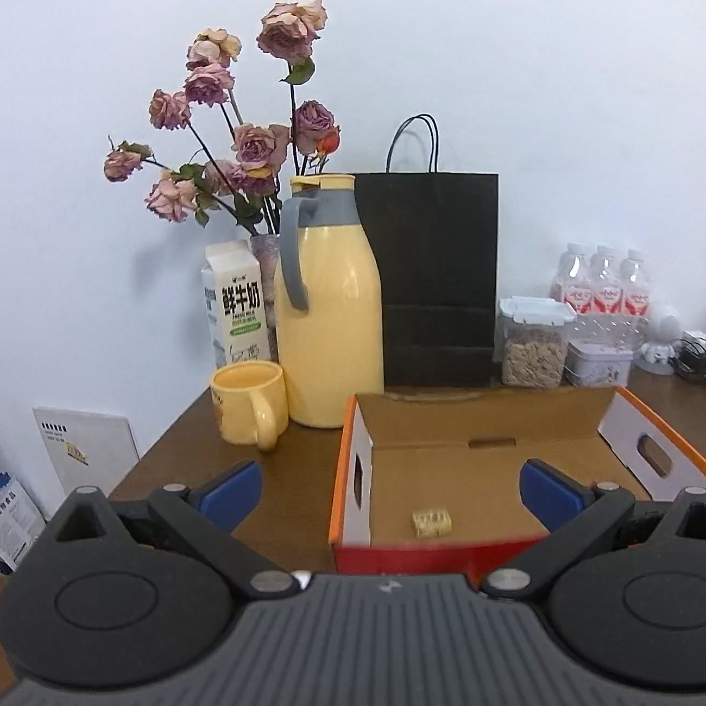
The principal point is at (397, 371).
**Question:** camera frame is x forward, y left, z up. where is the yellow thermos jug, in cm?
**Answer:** (45.6, 7.5, 9.5)

